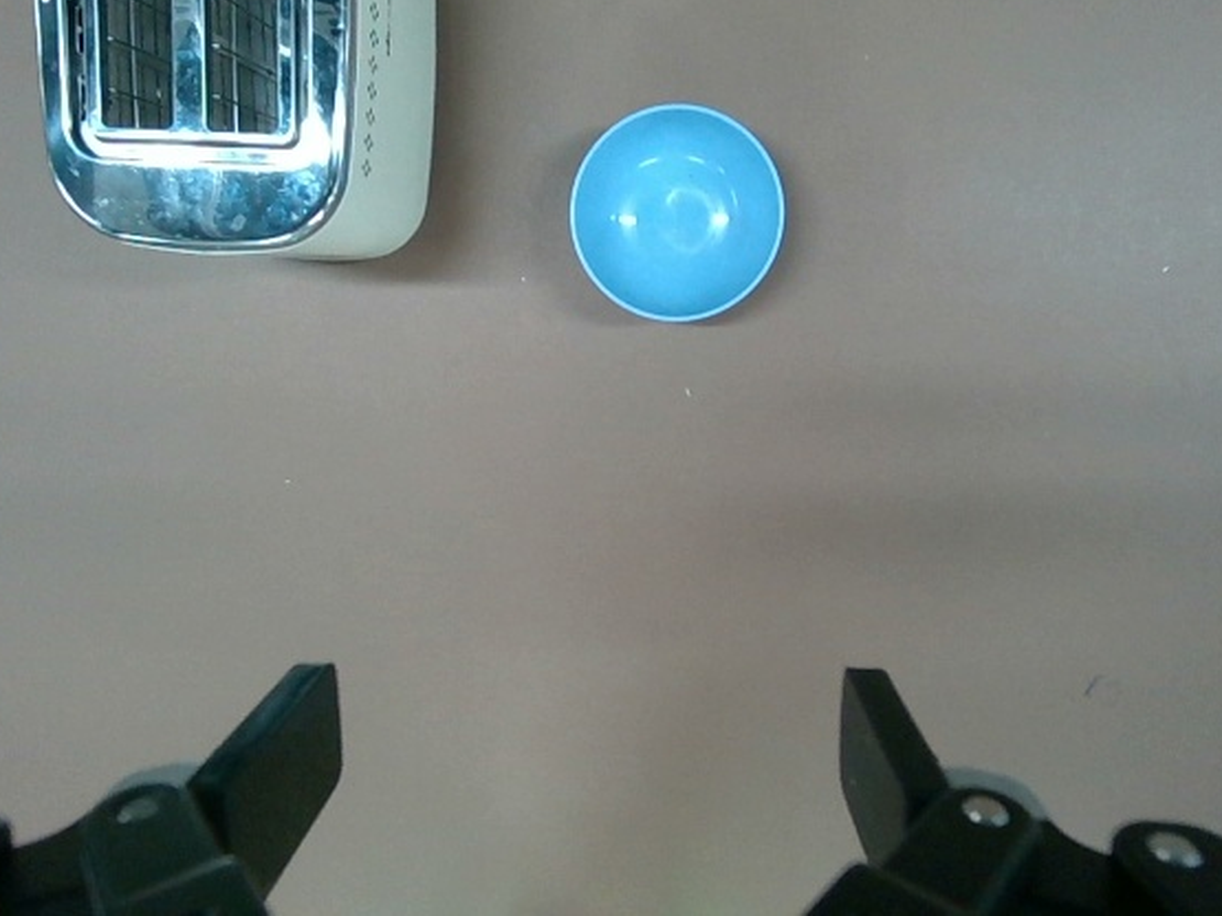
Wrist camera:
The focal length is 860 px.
If you ran np.fliplr on the photo, which side would the toaster appear on, left or right? Answer: right
To centre the toaster by extending the frame, which side should I extend, left or right? Answer: left
